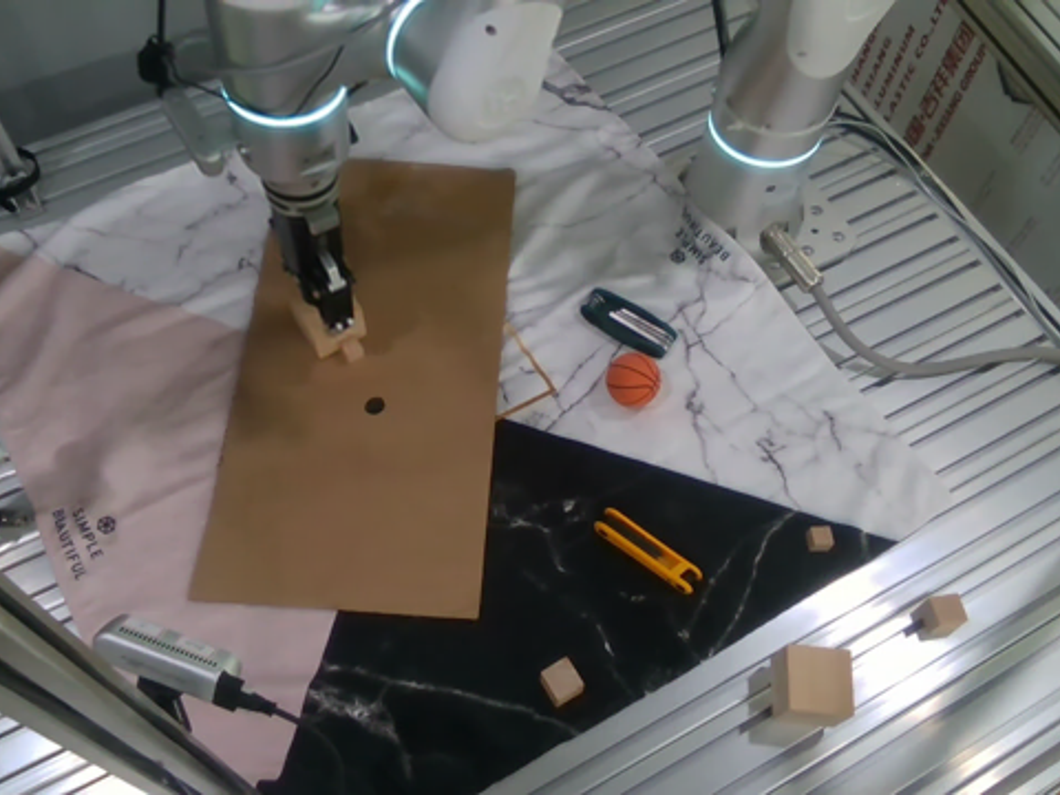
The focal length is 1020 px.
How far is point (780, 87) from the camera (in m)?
0.988
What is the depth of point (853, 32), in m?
0.930
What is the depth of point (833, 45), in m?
0.935
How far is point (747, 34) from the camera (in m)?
0.991
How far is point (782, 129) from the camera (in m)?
1.034
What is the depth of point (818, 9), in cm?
88.5
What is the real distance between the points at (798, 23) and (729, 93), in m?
0.140
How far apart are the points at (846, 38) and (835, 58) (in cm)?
2.5
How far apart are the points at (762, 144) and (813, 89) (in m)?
0.084
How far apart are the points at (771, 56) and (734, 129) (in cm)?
10.6
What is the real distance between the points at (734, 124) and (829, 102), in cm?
9.5
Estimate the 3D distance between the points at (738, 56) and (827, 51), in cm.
9.7
